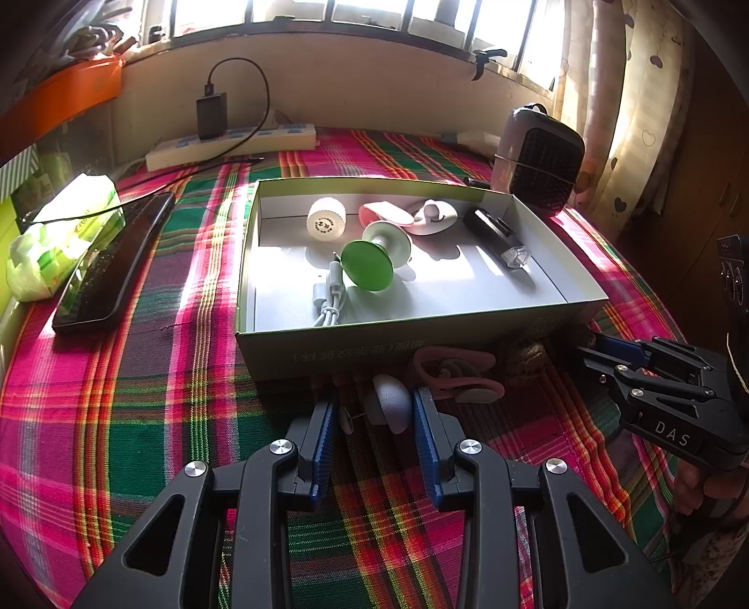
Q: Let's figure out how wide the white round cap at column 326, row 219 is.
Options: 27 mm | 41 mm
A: 27 mm
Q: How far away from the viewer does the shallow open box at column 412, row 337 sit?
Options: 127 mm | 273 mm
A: 127 mm
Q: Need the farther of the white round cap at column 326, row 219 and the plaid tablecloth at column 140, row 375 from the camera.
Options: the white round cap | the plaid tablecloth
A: the white round cap
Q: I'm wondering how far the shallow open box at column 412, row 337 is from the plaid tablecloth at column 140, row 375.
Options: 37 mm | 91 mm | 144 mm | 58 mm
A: 144 mm
